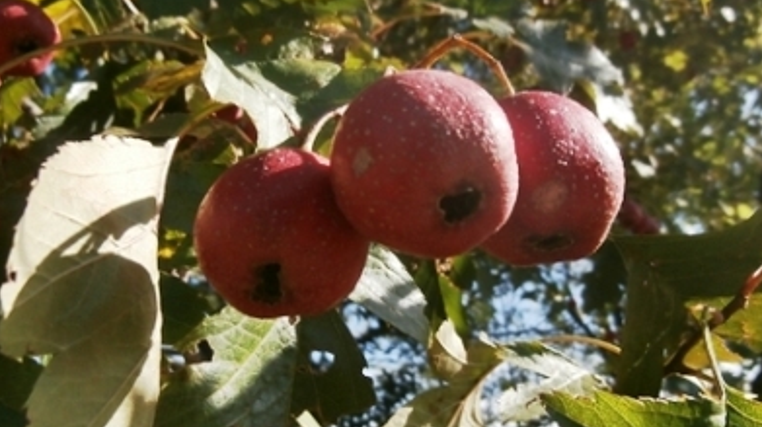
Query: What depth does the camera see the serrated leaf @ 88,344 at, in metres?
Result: Close to 0.163 m.
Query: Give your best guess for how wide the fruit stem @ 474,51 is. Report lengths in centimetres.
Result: My estimate is 0.1 cm.
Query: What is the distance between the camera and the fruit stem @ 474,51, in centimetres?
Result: 19.5 cm.
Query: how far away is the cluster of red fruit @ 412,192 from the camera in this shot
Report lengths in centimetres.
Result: Approximately 16.4 cm.
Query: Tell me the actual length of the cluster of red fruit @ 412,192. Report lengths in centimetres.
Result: About 4.3 cm.
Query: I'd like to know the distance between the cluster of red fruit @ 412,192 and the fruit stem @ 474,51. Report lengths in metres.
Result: Around 0.036 m, point to point.
